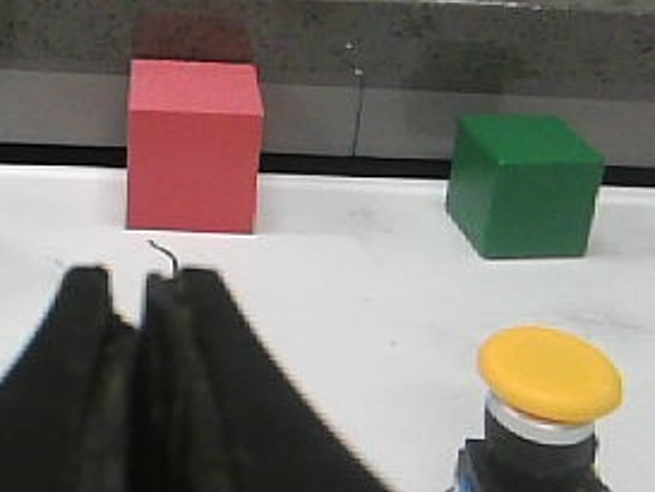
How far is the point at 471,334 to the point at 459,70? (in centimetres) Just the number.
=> 15.1
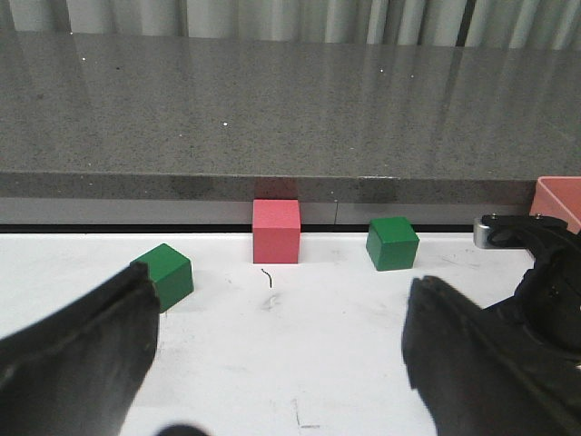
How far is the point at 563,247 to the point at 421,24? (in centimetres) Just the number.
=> 93.9
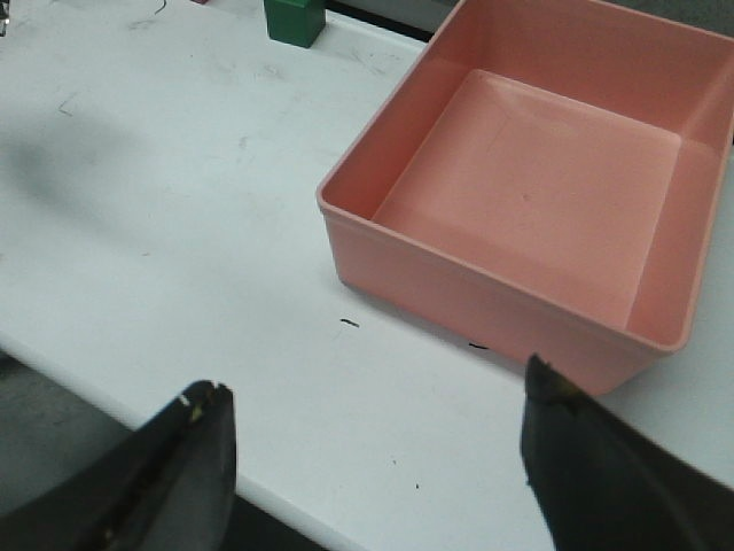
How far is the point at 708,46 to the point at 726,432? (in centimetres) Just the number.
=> 31.2
